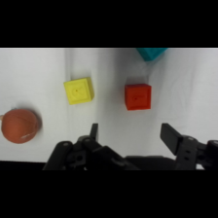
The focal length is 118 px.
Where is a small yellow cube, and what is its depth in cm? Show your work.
Pixel: (79, 91)
Opposite edges: (76, 79), (82, 102)
Apparent size = sqrt((82 - 76)^2 + (102 - 79)^2) = 24 px
Actual size ≈ 5.7 cm
Depth = focal length * actual size / apparent size = 118 * 5.7 / 24 = 28.0 cm
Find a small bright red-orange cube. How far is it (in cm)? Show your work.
Pixel: (138, 96)
Opposite edges: (124, 97), (150, 97)
Apparent size = 150 - 124 = 26 px
Actual size ≈ 6.0 cm
Depth = focal length * actual size / apparent size = 118 * 6.0 / 26 = 27.2 cm
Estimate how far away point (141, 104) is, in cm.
28.6
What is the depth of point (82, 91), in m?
0.281
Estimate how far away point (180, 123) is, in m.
0.351
